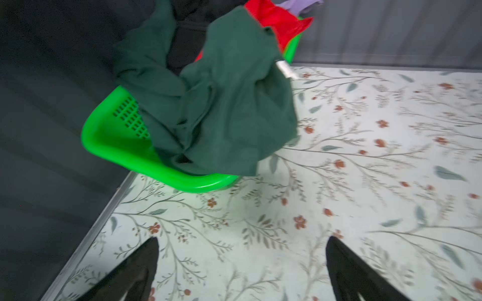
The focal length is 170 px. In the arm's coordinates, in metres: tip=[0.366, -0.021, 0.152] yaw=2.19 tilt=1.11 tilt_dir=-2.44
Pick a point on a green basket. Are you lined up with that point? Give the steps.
Green basket: at (116, 137)
Where the gripper would land if lowered vertically: (258, 267)
Offset right in the picture ≈ -0.217 m
Offset up in the picture ≈ 0.168 m
Picture right, in the arm's axes = (cos(yaw), sin(yaw)) = (cos(2.19), sin(2.19)) = (-0.580, 0.814)
Picture up, in the arm's axes = (-sin(yaw), cos(yaw)) = (-0.814, -0.580)
Move = offset right × picture right + offset up × picture up = -0.217 × (-0.580, 0.814) + 0.168 × (-0.814, -0.580) = (-0.011, -0.274) m
New position = tip + move = (0.366, -0.021) + (-0.011, -0.274) = (0.355, -0.295) m
Distance to move = √((-0.011)² + (-0.274)²) = 0.274 m
Lined up (within 0.02 m)? 0.274 ≥ 0.02, so no
